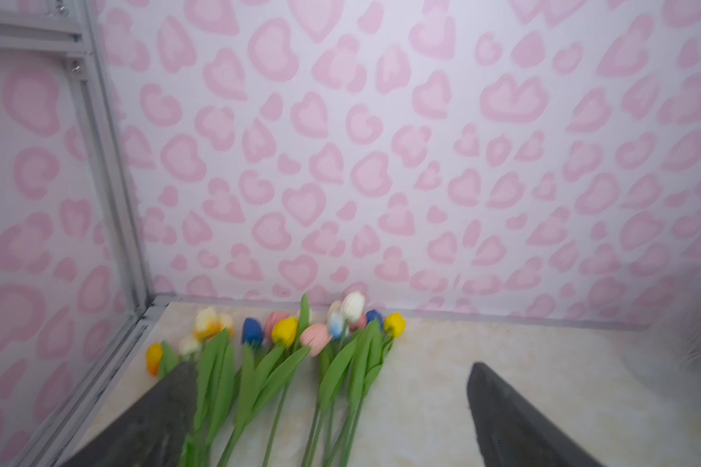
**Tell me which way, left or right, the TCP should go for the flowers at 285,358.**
Left.

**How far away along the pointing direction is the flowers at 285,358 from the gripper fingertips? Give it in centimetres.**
21.9 cm.

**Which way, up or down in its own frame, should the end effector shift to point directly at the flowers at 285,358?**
Down.

